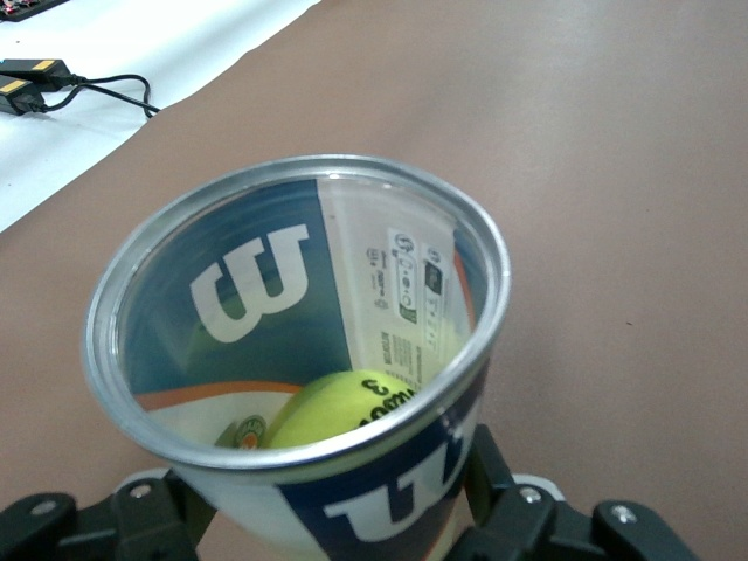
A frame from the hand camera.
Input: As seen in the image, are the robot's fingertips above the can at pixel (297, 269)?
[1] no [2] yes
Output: 1
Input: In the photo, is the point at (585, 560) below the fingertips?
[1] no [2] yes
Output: 2
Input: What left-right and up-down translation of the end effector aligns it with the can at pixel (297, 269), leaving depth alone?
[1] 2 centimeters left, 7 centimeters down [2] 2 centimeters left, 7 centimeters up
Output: 2
